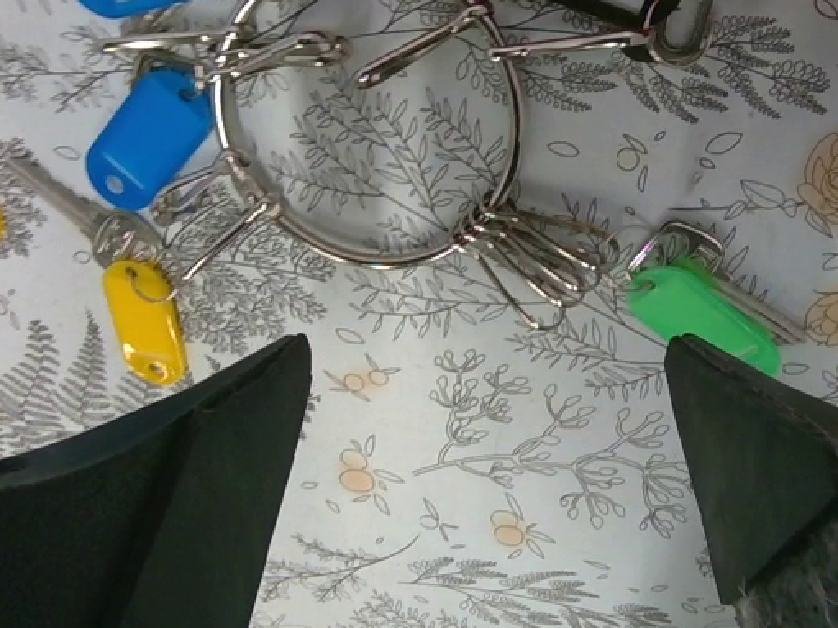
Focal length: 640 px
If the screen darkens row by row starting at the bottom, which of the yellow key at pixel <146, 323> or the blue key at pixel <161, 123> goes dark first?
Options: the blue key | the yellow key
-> the yellow key
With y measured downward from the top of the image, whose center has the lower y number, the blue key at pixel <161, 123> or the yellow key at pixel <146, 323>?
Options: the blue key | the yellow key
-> the blue key
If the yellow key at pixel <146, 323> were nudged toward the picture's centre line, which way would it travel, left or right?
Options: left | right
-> right
